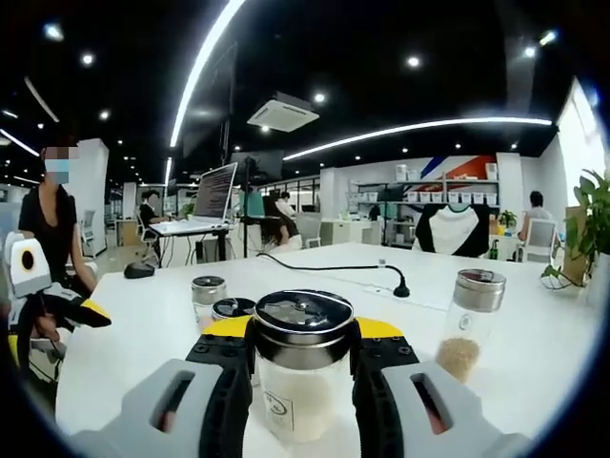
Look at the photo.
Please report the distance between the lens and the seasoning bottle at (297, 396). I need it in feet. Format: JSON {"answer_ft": 0.3}
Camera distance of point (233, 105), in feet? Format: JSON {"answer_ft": 1.7}
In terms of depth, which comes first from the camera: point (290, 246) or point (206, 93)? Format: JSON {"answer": "point (206, 93)"}
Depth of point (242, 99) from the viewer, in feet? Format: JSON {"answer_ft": 9.1}
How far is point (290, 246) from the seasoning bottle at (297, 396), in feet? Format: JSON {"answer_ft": 6.6}
